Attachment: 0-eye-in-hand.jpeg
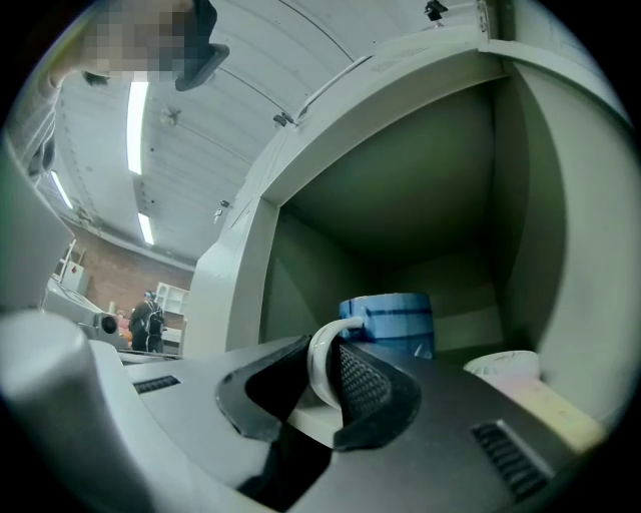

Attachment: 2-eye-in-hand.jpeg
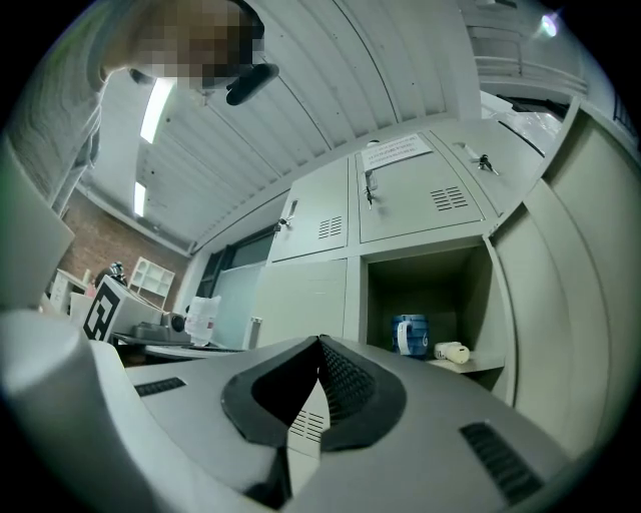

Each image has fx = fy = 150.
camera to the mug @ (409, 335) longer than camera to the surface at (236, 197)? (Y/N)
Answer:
N
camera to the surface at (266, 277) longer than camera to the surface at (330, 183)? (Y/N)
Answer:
N
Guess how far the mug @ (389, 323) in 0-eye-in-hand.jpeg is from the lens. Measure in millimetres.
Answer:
86
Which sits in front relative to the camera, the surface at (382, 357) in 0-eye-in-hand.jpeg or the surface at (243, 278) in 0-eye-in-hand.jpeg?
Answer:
surface at (382, 357) in 0-eye-in-hand.jpeg
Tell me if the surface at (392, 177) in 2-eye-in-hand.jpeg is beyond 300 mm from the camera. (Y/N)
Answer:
Y
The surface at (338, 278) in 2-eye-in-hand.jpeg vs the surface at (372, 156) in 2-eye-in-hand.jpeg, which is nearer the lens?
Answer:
surface at (338, 278) in 2-eye-in-hand.jpeg
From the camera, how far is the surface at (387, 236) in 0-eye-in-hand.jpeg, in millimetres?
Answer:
274
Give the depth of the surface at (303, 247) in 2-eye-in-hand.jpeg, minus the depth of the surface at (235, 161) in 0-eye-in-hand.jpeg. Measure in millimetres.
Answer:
-1111
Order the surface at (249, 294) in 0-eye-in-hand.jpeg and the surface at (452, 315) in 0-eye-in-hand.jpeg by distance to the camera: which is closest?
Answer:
surface at (249, 294) in 0-eye-in-hand.jpeg
